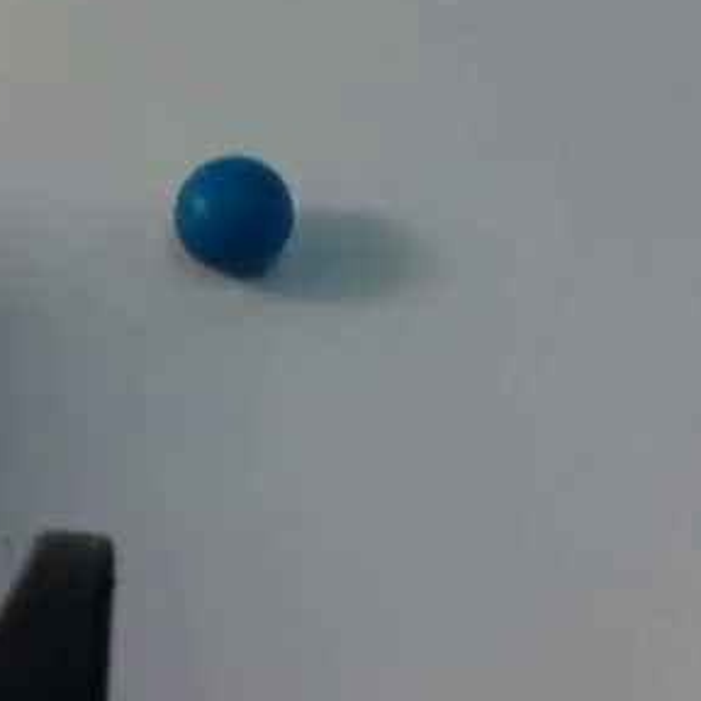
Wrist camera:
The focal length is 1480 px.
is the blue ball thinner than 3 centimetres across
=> No
